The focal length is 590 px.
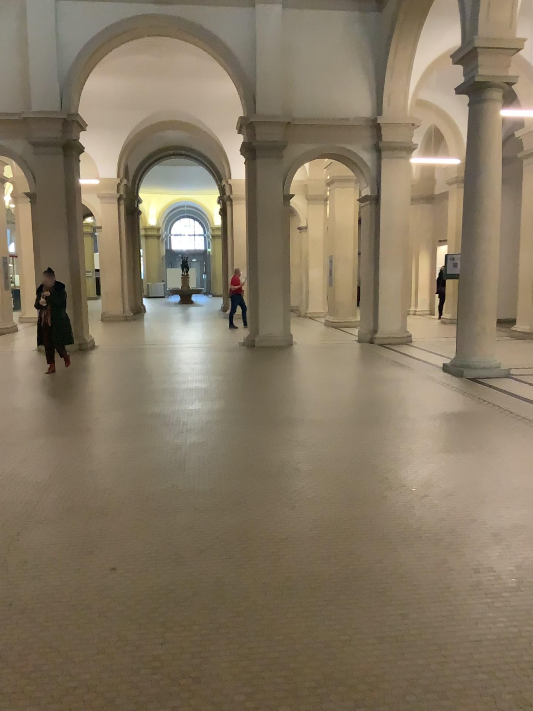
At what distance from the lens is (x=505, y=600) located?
2.82 meters

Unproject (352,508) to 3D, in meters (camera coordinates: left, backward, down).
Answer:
(-0.57, -3.89, 1.06)

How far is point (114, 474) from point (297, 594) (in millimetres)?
2121

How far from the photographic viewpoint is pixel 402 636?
2.53 metres

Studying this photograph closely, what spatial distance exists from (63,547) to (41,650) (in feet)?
3.05

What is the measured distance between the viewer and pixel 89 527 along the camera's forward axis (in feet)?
11.8

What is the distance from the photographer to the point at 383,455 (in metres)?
4.90

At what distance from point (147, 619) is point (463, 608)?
1458 mm

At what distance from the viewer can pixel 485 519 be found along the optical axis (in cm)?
370

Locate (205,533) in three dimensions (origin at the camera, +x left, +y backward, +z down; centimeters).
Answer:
(36, -352, 111)

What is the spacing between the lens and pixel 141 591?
2887mm

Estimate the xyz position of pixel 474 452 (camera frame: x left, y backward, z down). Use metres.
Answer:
(-1.75, -4.93, 0.88)

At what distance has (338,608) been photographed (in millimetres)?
2742

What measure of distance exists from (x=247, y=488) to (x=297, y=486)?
14.4 inches

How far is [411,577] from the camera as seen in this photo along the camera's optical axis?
3.01 m

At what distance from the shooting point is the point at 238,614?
2.70 meters
